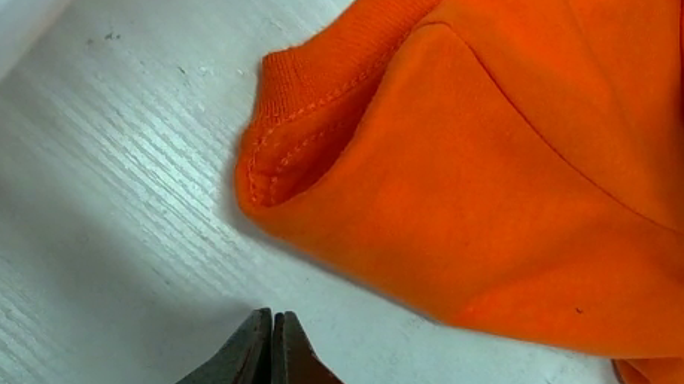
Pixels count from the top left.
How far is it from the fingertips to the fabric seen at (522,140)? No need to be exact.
The fingertips are 9 cm from the fabric seen at (522,140).

